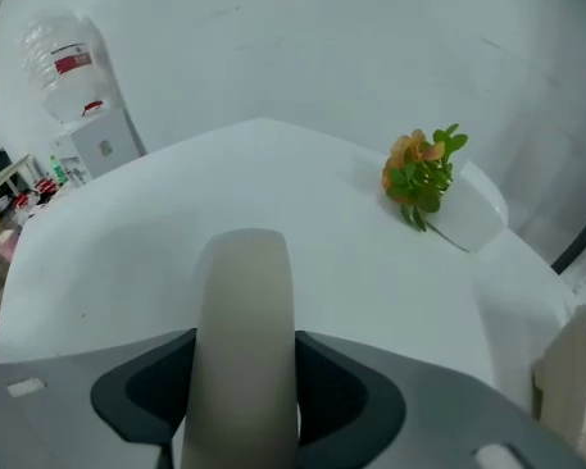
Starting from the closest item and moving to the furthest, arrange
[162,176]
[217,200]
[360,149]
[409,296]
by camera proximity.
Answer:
[409,296] < [217,200] < [162,176] < [360,149]

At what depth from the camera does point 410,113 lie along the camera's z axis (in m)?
0.477

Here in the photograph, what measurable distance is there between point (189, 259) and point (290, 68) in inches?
22.62

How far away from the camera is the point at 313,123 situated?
21.91 inches

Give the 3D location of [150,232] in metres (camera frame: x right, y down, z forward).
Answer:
(-0.149, -0.003, 0.170)

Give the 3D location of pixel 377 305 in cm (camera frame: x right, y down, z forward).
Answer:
(6.5, 5.3, 14.1)

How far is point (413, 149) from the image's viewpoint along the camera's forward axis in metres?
0.193

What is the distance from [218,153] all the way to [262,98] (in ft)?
1.159

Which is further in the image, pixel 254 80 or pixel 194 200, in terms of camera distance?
pixel 254 80

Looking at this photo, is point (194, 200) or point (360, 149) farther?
point (360, 149)

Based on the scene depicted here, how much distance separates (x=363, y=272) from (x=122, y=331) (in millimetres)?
198

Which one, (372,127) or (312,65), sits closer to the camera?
(312,65)

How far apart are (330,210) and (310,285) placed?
9.3 cm

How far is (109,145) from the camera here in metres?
0.546

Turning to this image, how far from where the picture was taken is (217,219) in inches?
7.50

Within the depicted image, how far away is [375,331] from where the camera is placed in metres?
0.128

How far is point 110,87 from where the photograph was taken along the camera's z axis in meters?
0.468

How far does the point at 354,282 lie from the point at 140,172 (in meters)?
0.353

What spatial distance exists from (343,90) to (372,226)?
0.480m

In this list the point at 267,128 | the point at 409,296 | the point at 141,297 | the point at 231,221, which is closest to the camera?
the point at 141,297

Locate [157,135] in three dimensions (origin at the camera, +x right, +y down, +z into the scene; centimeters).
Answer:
(-55.8, -43.6, 64.7)

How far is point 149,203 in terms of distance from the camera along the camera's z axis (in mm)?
203

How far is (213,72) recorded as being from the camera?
469 millimetres
